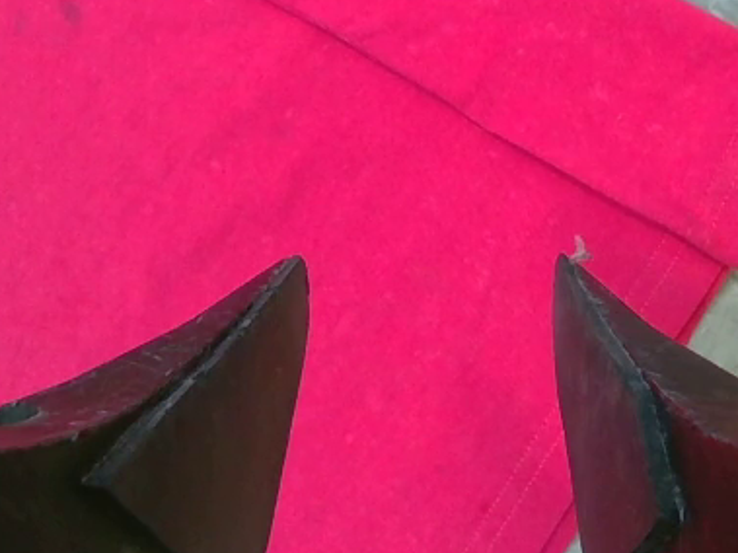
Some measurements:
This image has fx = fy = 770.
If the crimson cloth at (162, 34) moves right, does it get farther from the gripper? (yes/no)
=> no
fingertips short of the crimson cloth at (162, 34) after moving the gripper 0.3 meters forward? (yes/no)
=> no
